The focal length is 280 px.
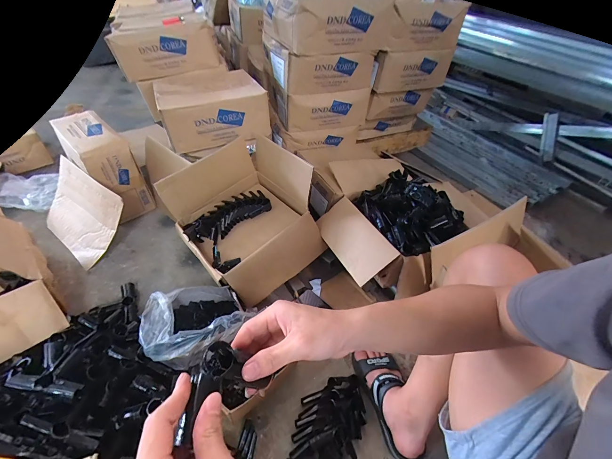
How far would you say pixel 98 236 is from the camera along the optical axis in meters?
0.880

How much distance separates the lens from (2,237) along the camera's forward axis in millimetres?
687

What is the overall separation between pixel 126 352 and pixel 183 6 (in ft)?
4.567

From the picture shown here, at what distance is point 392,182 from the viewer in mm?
806

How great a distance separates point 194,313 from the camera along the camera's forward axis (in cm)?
72.7

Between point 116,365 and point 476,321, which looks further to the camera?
point 116,365

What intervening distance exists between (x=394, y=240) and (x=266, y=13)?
2.844ft

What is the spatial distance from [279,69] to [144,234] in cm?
74.1

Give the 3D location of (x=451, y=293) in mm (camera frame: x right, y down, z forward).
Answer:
(195, 86, 372)

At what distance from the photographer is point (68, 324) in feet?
2.197

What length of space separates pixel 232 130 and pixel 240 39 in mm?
792

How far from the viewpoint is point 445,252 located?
65.6 centimetres

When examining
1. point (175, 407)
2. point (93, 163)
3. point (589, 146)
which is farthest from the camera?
point (589, 146)

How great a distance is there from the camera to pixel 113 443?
48.4 centimetres

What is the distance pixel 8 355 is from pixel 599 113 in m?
2.707

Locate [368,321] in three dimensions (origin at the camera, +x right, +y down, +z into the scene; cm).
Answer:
(7.2, 10.6, 31.7)

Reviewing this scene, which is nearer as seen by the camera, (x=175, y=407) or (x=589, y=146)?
(x=175, y=407)

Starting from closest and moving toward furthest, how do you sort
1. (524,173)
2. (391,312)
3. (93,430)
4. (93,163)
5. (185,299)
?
(391,312) → (93,430) → (185,299) → (93,163) → (524,173)

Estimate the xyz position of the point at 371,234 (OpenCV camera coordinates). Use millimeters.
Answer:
(183, 14, 773)

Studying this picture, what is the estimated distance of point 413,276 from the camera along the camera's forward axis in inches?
29.28

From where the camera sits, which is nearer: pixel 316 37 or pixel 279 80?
pixel 316 37

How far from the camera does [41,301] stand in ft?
2.154

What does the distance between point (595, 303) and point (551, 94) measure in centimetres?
215.8
